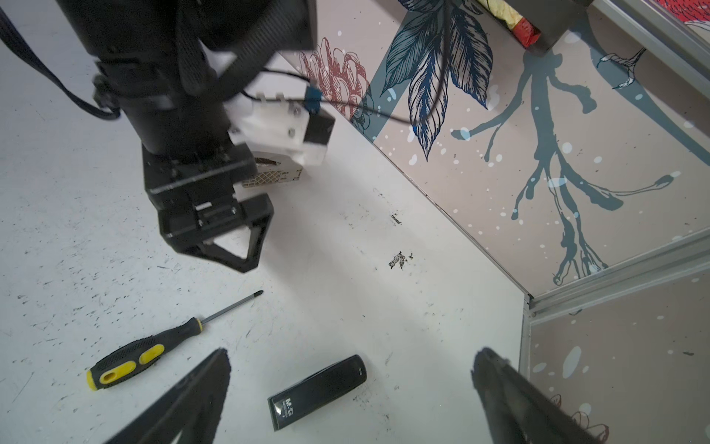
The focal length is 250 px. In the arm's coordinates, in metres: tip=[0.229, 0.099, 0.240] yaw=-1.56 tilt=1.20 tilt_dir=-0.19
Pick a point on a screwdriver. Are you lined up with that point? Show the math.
Screwdriver: at (137, 355)
Spot straight below the gripper: (248, 408)
Gap right in the picture: about -0.109 m
Gap up in the picture: about 0.030 m
Picture right, in the arm's axes = (cos(yaw), sin(yaw)) = (cos(-1.56), sin(-1.56)) = (0.011, -1.000)
Picture up, in the arm's axes = (-sin(yaw), cos(yaw)) = (1.000, 0.011)
Move = gap right * picture right + gap up * picture up = -0.109 * (0.011, -1.000) + 0.030 * (1.000, 0.011) = (0.029, 0.109) m
New position = tip + move = (0.229, 0.099) + (0.029, 0.109) = (0.258, 0.208) m
Length of the move = sqrt(0.029^2 + 0.109^2) = 0.113 m
Lined up (within 0.02 m)? 0.113 >= 0.02, so no
